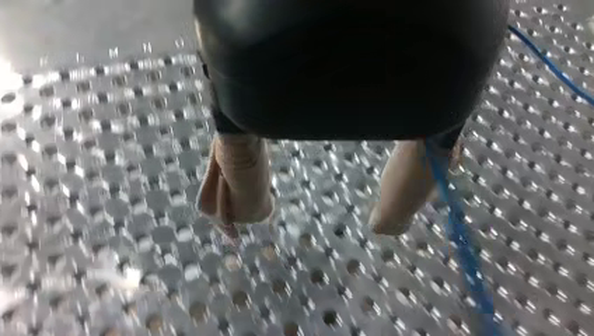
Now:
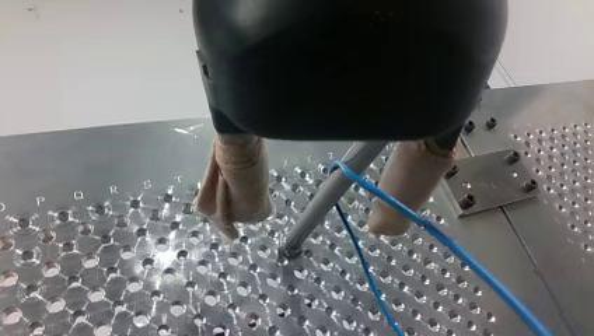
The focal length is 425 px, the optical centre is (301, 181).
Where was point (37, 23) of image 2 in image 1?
out of view
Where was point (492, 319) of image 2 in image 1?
out of view
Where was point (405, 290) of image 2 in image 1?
[571, 132]
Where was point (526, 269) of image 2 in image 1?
out of view
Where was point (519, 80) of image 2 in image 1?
out of view
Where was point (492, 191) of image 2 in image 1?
out of view
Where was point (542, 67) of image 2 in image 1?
out of view
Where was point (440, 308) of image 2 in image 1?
out of view
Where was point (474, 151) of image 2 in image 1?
out of view
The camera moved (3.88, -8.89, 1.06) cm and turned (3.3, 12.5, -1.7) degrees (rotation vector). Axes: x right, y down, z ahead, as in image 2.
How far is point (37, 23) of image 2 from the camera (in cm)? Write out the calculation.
In image 1: out of view, so can't triangulate
Estimated depth ≈ 112.9 cm
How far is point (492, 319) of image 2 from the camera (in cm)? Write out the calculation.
In image 1: out of view, so can't triangulate
Estimated depth ≈ 31.4 cm
